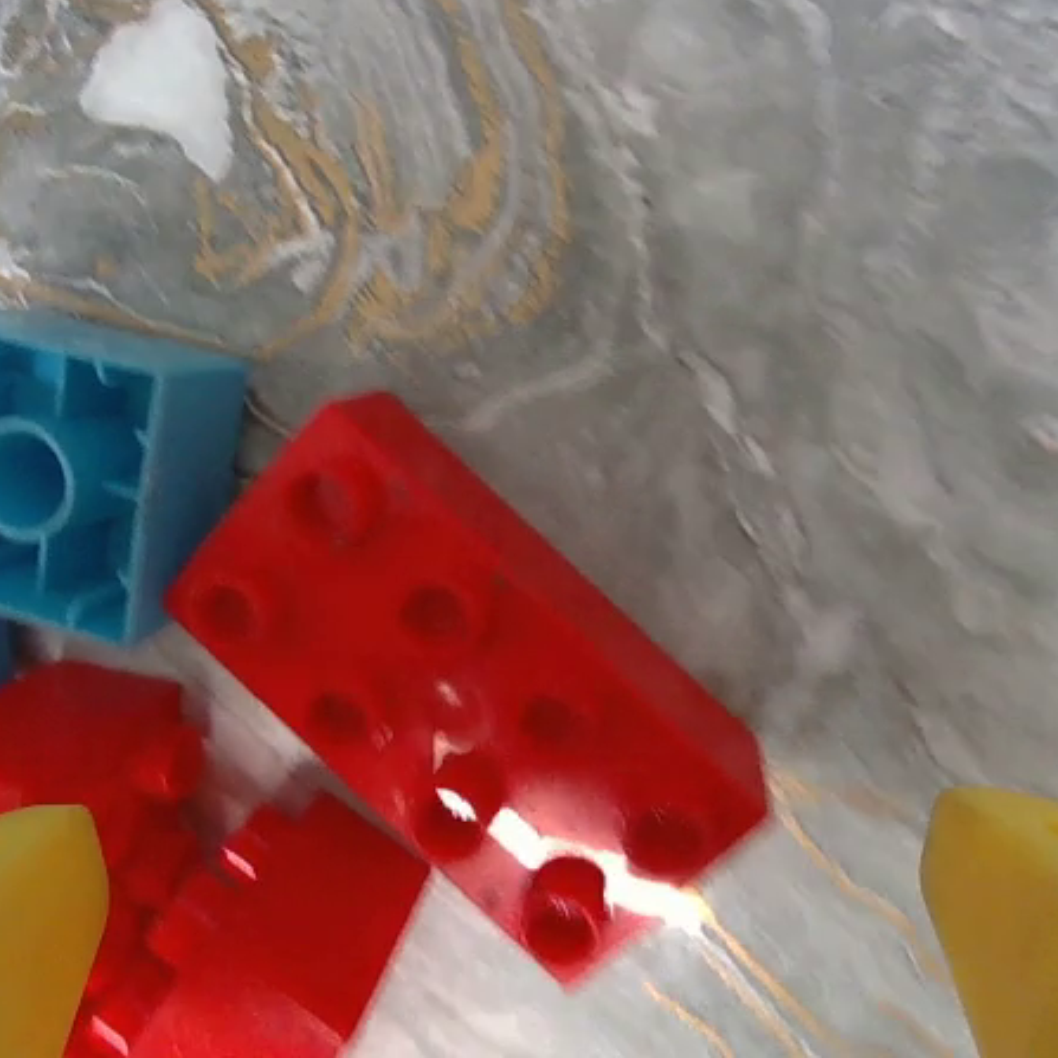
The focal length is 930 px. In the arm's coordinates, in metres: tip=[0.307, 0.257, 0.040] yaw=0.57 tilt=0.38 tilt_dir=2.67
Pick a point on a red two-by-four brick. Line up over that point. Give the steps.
Red two-by-four brick: pixel (465, 680)
Spot straight below the gripper: (523, 815)
Gap right in the picture ≈ -0.006 m
Gap up in the picture ≈ 0.015 m
Picture right, in the arm's axes = (cos(yaw), sin(yaw)) = (cos(0.57), sin(0.57)) = (0.842, 0.540)
Picture up, in the arm's axes = (-sin(yaw), cos(yaw)) = (-0.540, 0.842)
Move = gap right × picture right + gap up × picture up = -0.006 × (0.842, 0.540) + 0.015 × (-0.540, 0.842) = (-0.013, 0.009) m
Target = tip + move = (0.307, 0.257) + (-0.013, 0.009) = (0.294, 0.266) m
Length of the move = √((-0.013)² + 0.009²) = 0.016 m
Lined up already (within 0.02 m)? 0.016 < 0.02, so yes
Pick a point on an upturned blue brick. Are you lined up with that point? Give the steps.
Upturned blue brick: pixel (53, 502)
Spot straight below the gripper: (523, 815)
Gap right in the picture ≈ -0.053 m
Gap up in the picture ≈ 0.034 m
Picture right, in the arm's axes = (cos(yaw), sin(yaw)) = (cos(0.57), sin(0.57)) = (0.842, 0.540)
Picture up, in the arm's axes = (-sin(yaw), cos(yaw)) = (-0.540, 0.842)
Move = gap right × picture right + gap up × picture up = -0.053 × (0.842, 0.540) + 0.034 × (-0.540, 0.842) = (-0.063, 0.000) m
Target = tip + move = (0.307, 0.257) + (-0.063, 0.000) = (0.244, 0.257) m
Length of the move = √((-0.063)² + 0.000²) = 0.063 m
Lined up (within 0.02 m)? 0.063 ≥ 0.02, so no
